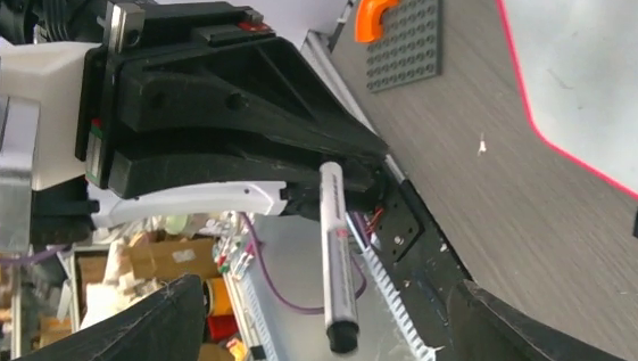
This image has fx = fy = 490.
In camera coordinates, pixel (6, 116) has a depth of 6.1 in.
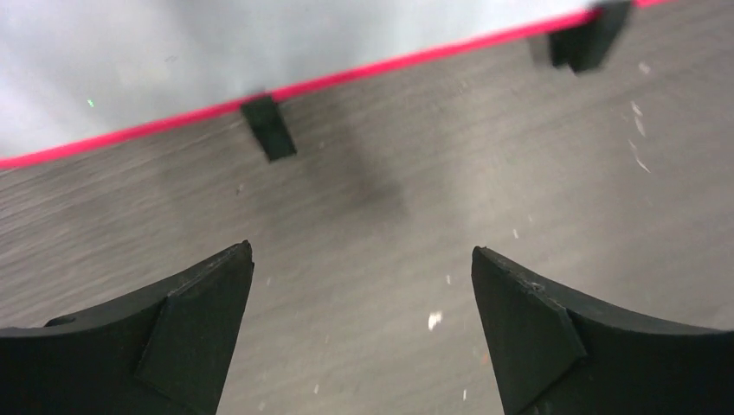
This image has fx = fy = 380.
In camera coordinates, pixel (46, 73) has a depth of 6.1 in.
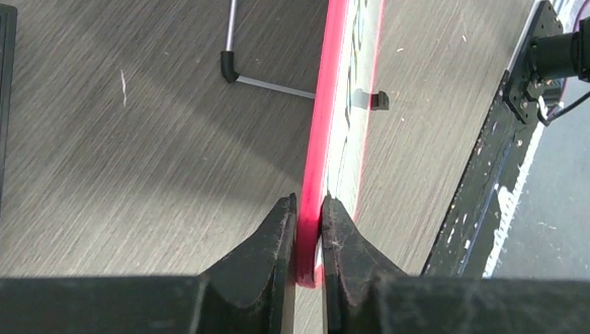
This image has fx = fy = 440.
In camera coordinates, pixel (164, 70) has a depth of 13.1 in.
